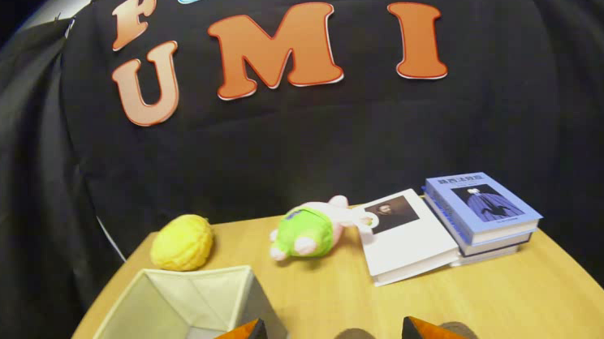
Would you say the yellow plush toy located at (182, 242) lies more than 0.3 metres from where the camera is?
Yes.
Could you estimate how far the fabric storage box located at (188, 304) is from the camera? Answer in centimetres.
About 30.3 centimetres.
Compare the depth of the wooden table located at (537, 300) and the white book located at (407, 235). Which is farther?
The white book.
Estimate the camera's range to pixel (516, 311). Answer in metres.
About 0.235 metres.
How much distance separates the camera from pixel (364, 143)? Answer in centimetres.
About 71.9 centimetres.
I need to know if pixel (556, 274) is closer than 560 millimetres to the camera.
Yes.
